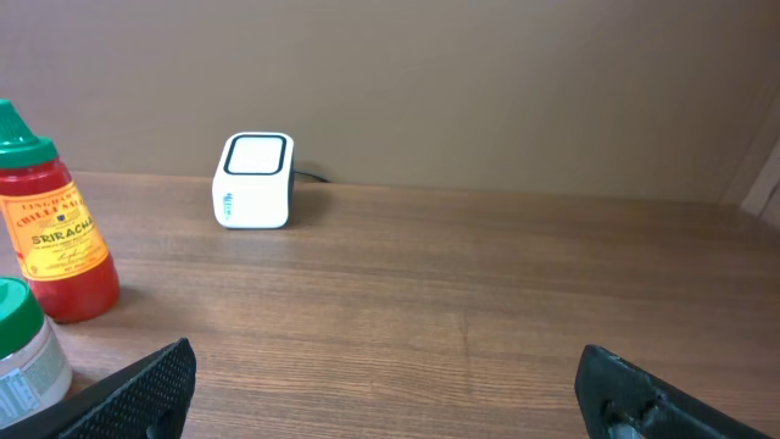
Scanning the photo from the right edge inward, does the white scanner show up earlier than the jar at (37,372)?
Yes
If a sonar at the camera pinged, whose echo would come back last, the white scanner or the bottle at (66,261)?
The white scanner
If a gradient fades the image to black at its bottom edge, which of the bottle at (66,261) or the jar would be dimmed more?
The jar
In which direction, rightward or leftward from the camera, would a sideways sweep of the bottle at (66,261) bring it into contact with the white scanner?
Rightward
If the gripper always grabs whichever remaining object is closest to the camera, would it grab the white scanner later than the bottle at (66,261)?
Yes
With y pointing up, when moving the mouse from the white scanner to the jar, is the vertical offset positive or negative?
Negative
